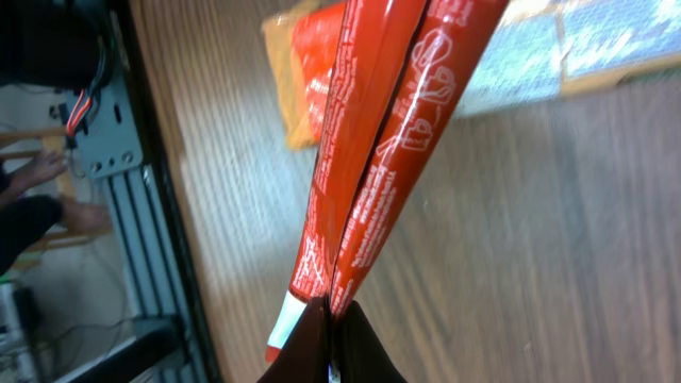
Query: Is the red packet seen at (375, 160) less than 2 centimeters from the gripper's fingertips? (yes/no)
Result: No.
